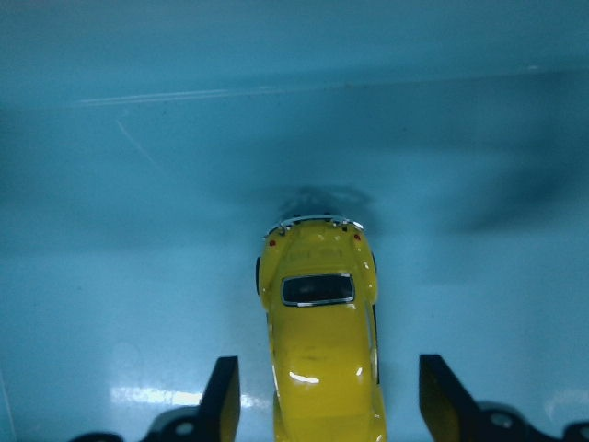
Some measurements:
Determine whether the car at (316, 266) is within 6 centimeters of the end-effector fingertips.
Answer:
Yes
